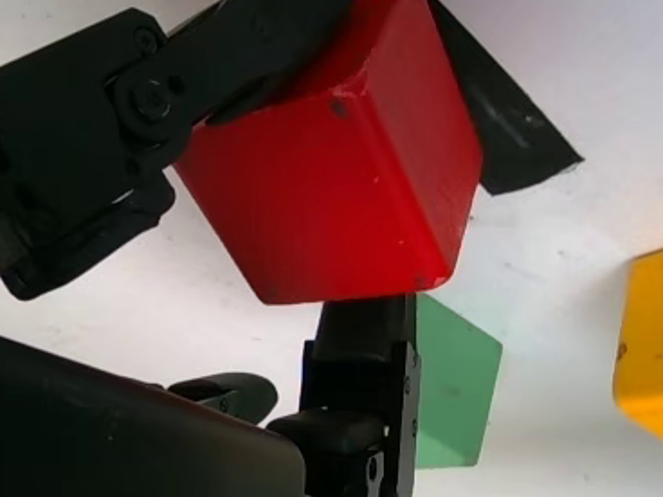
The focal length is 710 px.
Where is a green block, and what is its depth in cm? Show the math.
Position in the image: (460, 353)
Endpoints: (458, 465), (460, 318)
Apparent size = sqrt((460 - 458)^2 + (465 - 318)^2) = 147 px
True size ≈ 5.3 cm
Depth = focal length * true size / apparent size = 710 * 5.3 / 147 = 25.6 cm
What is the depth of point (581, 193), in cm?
19.0
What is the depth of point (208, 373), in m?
0.414
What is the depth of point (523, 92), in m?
0.167
